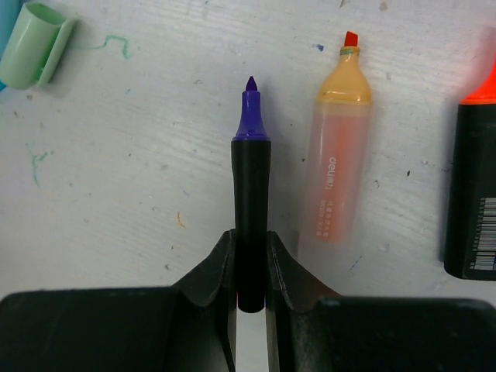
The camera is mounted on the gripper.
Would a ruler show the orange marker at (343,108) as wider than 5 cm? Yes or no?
No
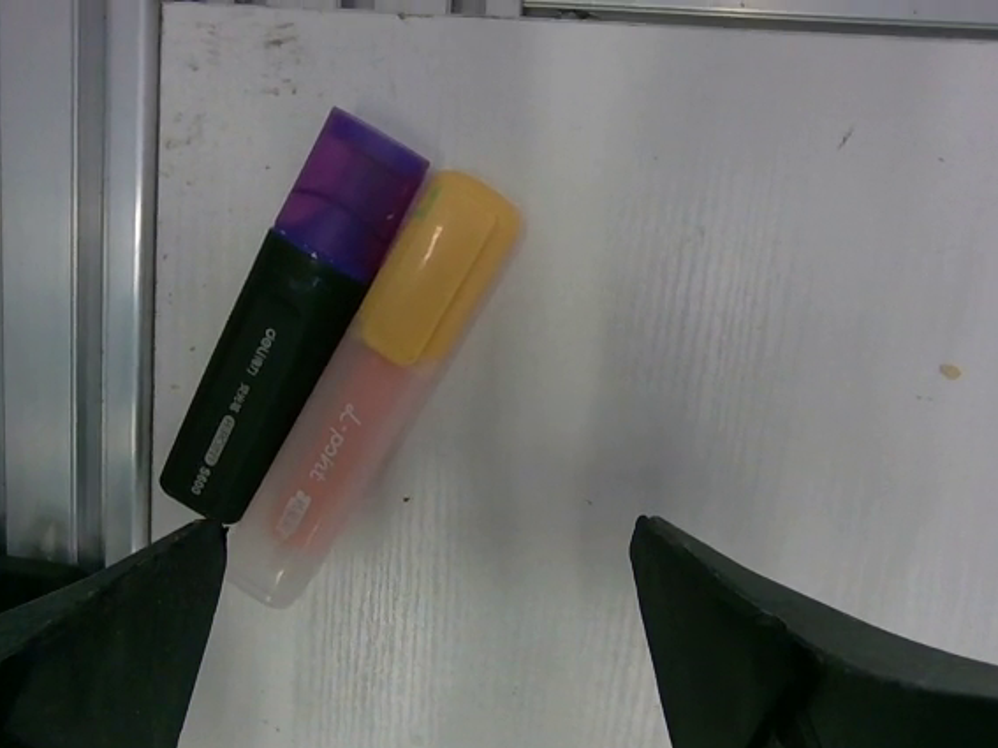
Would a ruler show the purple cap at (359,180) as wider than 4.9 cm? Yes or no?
No
